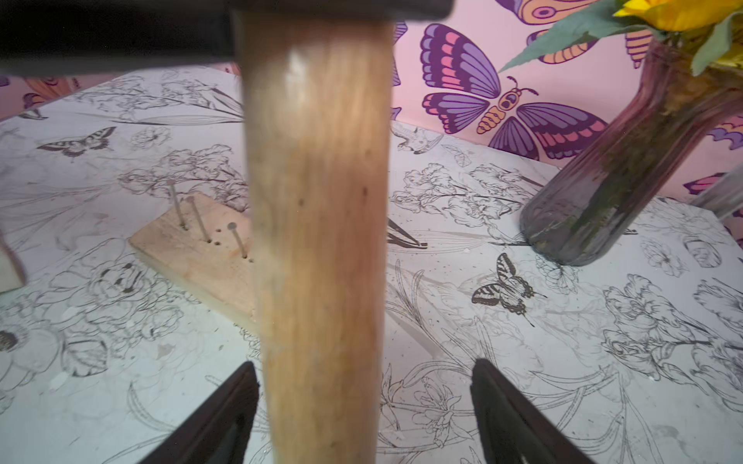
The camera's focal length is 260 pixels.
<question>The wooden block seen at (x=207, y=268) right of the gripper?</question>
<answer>no</answer>
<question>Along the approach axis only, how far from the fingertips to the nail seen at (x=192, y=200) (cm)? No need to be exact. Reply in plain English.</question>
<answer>Projected onto the approach axis, the distance from the fingertips to the nail seen at (x=192, y=200) comes to 20 centimetres.</answer>
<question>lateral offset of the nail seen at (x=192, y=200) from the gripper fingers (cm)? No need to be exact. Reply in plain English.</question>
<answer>Measured left/right from the fingertips, the nail seen at (x=192, y=200) sits 19 centimetres to the left.</answer>
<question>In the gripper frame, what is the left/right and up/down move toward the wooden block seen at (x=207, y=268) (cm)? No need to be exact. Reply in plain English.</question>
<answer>To line the gripper up with the wooden block seen at (x=207, y=268) in its own frame, it should move 14 centimetres to the left and 5 centimetres down.</answer>
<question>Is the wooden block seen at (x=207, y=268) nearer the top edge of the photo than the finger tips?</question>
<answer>Yes.</answer>
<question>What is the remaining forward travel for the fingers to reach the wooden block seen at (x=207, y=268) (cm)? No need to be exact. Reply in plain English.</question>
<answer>Along the tool axis, the wooden block seen at (x=207, y=268) sits beyond the tool tip by 13 centimetres.</answer>
